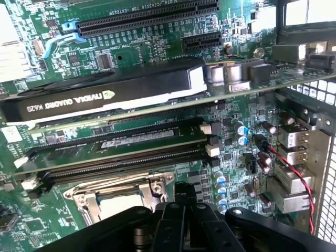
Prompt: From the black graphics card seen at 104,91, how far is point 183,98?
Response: ~3.2cm

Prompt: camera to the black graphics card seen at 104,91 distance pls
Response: ~8.3cm

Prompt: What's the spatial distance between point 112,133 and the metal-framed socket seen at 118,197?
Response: ~6.0cm

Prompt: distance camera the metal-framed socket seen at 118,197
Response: ~18.4cm

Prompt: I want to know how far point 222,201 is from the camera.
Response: ~19.1cm

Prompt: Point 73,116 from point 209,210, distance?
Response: ~8.0cm

